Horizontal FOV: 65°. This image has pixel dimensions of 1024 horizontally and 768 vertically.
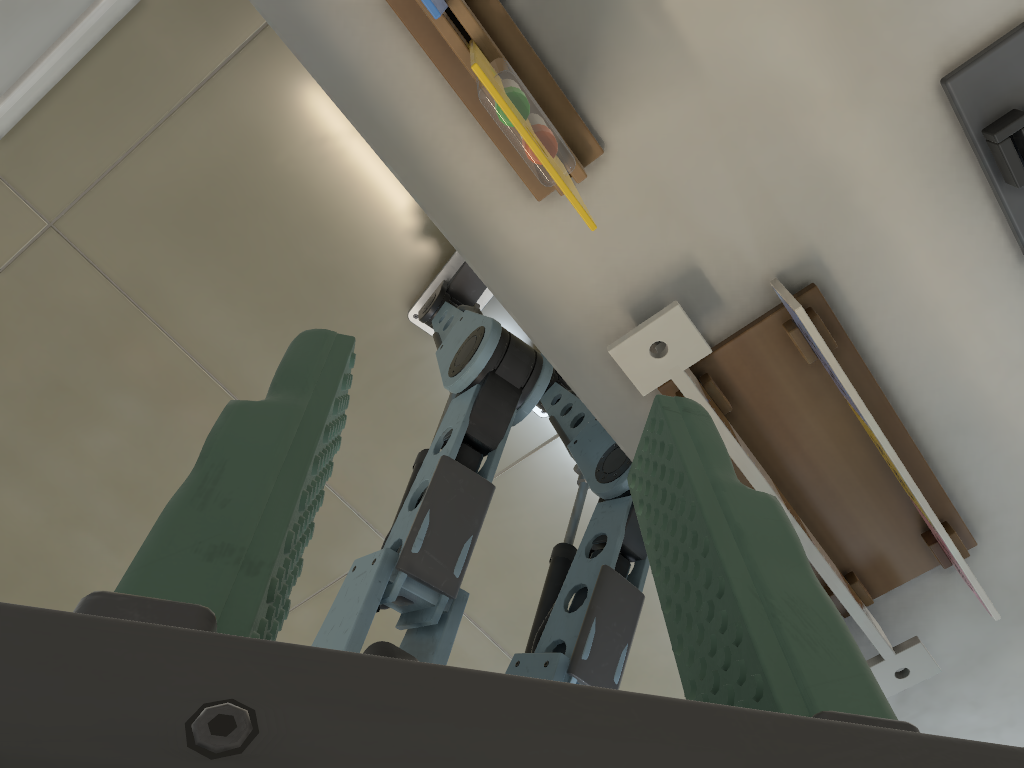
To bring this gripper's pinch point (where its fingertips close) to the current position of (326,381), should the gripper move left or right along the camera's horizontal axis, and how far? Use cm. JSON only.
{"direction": "left", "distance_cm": 2.7}

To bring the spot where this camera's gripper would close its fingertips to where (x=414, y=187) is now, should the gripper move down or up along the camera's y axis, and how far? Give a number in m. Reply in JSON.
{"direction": "up", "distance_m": 0.103}

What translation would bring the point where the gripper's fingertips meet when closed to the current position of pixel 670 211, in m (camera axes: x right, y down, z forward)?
(0.083, -0.093, 0.261)

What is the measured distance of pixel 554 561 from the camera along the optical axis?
38.46 inches

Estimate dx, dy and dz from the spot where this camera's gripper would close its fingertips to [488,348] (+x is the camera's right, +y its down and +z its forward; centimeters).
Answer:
(-2.2, -4.2, 70.2)

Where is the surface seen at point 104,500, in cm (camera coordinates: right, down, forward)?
(-75.9, 21.7, 150.9)

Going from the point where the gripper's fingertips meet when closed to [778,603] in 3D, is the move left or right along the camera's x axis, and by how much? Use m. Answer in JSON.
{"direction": "right", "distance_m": 0.036}

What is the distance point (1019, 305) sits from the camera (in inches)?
17.39

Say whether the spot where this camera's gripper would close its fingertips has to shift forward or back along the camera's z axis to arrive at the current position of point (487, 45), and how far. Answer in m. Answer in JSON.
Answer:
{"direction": "forward", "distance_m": 0.200}

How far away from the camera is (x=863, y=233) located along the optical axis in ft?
1.381

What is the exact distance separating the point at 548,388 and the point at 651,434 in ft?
3.815

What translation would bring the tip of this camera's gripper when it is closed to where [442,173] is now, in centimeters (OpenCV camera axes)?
(-3.2, -10.9, 24.9)

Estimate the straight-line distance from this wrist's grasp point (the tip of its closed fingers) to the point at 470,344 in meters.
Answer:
0.741

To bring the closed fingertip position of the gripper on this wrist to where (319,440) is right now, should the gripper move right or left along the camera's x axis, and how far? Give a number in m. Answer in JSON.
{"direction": "left", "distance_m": 0.024}

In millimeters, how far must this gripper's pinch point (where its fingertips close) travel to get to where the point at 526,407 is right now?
724

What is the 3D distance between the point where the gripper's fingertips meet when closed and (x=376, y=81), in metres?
0.279

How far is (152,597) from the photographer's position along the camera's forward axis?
0.080 metres

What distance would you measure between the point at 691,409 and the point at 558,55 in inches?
11.03

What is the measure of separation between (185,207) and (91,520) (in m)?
0.661

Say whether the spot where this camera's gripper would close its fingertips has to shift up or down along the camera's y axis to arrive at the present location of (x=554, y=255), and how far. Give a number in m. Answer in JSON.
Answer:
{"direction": "up", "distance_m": 0.072}
